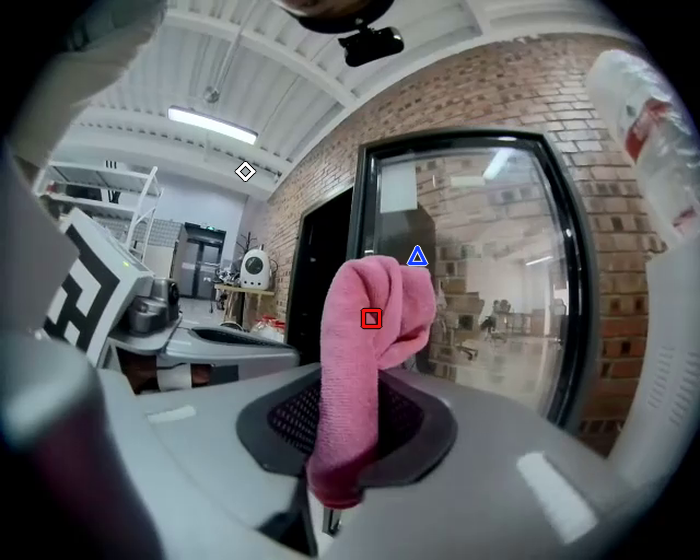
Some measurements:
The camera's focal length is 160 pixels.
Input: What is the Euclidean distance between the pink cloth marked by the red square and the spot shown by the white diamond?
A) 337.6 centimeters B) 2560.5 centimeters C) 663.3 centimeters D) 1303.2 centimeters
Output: A
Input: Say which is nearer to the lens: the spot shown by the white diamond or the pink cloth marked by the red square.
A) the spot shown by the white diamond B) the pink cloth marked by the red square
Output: B
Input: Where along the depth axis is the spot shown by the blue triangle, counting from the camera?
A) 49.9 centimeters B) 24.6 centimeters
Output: B
